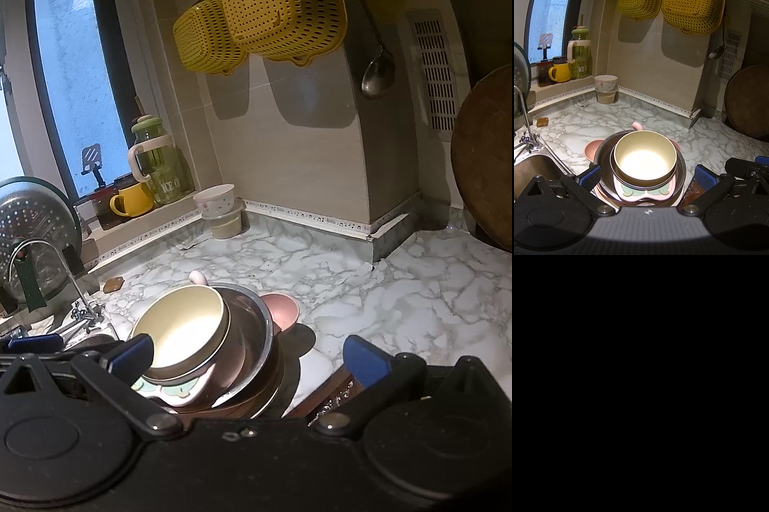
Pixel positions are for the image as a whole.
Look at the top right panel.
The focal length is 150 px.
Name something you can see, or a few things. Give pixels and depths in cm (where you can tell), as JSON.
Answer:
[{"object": "steel bowl", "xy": [681, 157]}, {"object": "pink bowl", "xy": [591, 150], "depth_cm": 34.0}, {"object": "cream bowl", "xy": [645, 157], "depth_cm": 28.9}, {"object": "round wooden board", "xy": [756, 100], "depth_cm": 53.6}, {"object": "steel sink", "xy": [518, 176]}, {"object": "yellow mug", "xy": [560, 71], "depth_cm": 53.0}]

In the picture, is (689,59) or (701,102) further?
(701,102)

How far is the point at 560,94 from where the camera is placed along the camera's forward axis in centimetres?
57.2

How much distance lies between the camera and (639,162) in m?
0.276

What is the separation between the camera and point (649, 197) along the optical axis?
21.6 centimetres

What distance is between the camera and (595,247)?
0.117ft

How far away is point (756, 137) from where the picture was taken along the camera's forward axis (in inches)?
23.76

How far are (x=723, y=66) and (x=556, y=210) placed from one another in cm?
80.3

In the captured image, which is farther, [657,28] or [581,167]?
[657,28]

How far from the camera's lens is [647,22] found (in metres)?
0.514

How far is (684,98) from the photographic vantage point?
1.862 feet

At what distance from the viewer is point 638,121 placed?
1.973ft

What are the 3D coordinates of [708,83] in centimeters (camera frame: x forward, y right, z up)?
(69.1, 34.9, 23.3)

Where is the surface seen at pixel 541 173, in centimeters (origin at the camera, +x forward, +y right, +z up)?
(41.5, -35.8, -16.0)

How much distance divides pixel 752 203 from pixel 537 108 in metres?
0.649

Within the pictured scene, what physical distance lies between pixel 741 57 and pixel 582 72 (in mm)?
780

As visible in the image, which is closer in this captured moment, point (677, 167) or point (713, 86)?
point (677, 167)

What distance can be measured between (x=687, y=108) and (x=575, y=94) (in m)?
0.503
